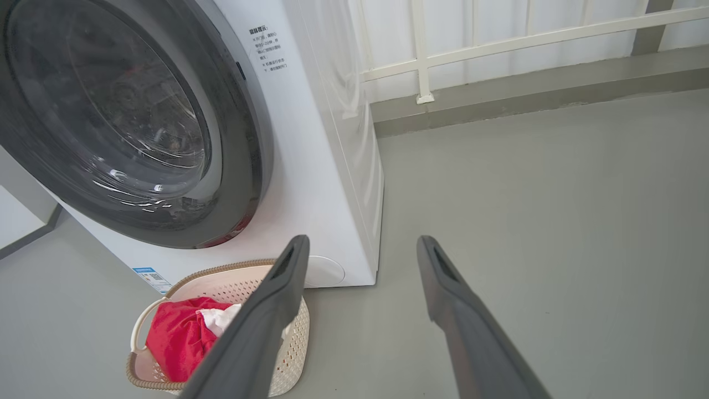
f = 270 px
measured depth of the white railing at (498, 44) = 39.7 in
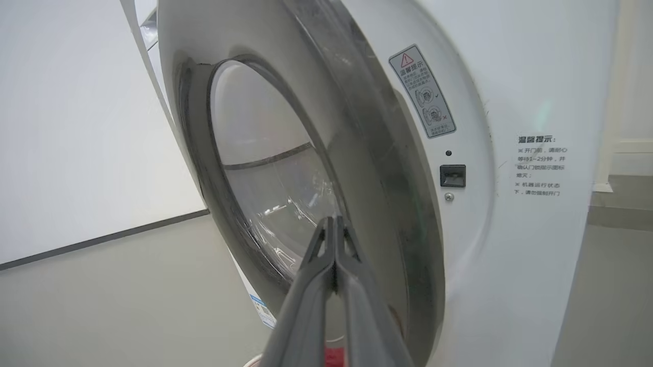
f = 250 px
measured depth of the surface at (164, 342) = 27.7 in
